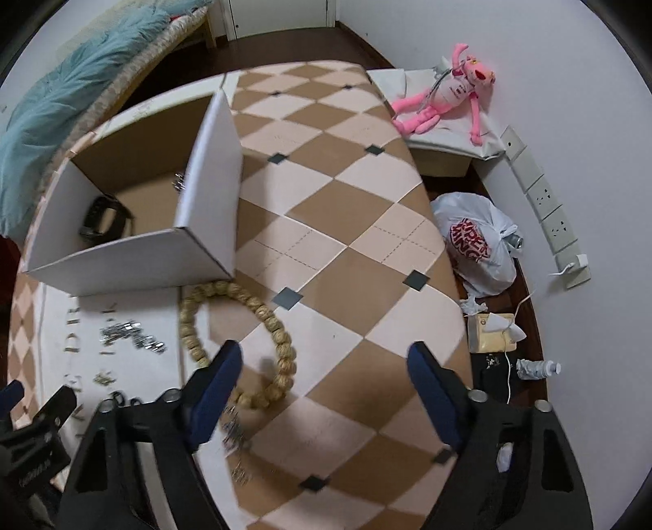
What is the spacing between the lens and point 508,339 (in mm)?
474

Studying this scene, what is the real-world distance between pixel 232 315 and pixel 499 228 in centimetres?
59.4

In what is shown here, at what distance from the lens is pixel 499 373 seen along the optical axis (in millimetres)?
509

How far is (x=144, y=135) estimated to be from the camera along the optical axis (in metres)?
0.142

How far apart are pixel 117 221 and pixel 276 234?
140 mm

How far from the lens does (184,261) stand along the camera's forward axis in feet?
0.393

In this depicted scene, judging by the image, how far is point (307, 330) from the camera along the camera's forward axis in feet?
0.484

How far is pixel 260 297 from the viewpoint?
154 millimetres

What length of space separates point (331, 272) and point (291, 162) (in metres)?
0.101

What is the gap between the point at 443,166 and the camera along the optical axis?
1.992ft

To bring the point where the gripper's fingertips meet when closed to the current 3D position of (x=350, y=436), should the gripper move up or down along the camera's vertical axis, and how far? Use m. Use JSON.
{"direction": "down", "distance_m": 0.057}

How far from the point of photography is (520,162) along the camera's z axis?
0.454 metres

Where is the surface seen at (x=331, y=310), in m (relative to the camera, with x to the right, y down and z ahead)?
(0.005, 0.020, 0.151)

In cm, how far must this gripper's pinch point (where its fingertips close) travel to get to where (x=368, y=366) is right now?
3.1

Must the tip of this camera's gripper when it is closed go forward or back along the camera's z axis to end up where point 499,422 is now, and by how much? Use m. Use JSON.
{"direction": "back", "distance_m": 0.076}

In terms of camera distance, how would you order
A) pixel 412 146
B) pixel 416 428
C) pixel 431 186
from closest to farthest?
pixel 416 428, pixel 412 146, pixel 431 186

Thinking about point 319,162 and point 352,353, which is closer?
point 352,353

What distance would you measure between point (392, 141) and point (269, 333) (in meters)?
0.192

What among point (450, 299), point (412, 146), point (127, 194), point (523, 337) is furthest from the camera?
point (412, 146)

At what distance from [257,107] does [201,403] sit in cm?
27.5

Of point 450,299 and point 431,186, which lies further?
point 431,186

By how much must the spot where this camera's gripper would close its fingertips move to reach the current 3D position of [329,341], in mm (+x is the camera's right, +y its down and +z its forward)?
(2, 2, 16)

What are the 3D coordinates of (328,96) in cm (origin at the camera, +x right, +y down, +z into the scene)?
(0.4, -20.0, 22.7)

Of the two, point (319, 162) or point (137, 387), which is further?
point (319, 162)

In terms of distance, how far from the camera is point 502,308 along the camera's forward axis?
58.0 cm

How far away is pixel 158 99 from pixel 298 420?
44.7 centimetres

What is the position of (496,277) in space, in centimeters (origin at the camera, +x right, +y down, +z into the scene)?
(41.0, 0.0, 49.8)
